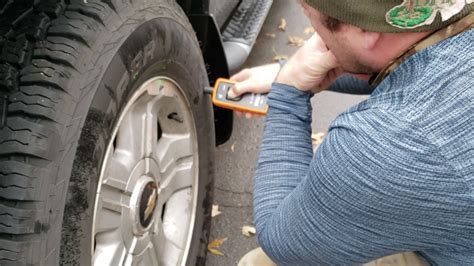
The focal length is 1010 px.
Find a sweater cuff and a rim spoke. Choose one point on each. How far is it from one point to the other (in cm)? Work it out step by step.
Sweater cuff: at (290, 101), depth ≈ 171.5 cm
Rim spoke: at (139, 129), depth ≈ 178.9 cm
Offset across the image ≈ 26.7 cm
Depth offset = 178.9 − 171.5 = 7.4 cm
Total distance = √(offset across the image² + depth offset²) = √(26.7² + 7.4²) = 27.7 cm
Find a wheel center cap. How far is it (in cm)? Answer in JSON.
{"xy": [148, 203], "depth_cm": 181.9}
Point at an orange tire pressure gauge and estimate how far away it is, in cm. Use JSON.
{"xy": [240, 101], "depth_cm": 187.5}
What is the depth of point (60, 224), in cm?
150.4
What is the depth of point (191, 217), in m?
2.03
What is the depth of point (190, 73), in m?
1.90
